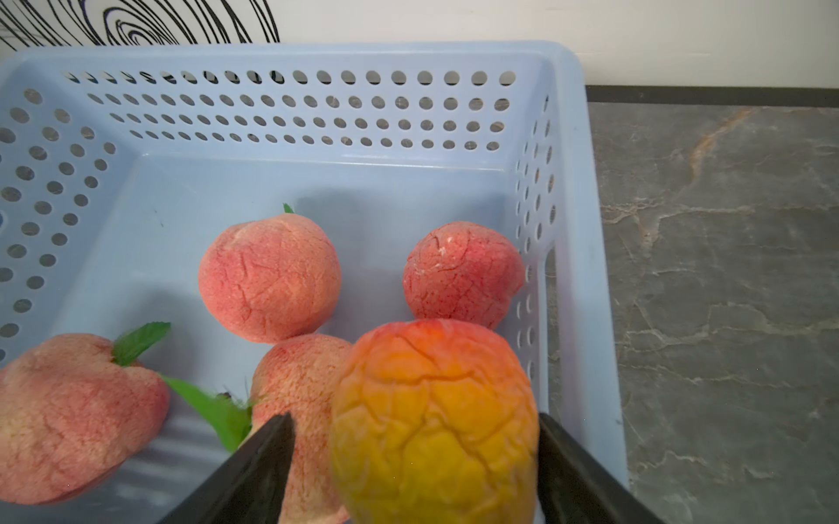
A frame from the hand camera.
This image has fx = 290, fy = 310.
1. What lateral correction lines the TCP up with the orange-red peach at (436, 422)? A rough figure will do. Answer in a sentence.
My estimate is 6 millimetres to the right.
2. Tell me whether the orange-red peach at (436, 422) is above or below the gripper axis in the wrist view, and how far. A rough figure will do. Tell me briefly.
Around 24 millimetres up, I think.
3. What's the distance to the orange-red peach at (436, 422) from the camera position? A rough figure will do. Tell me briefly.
Close to 70 millimetres.
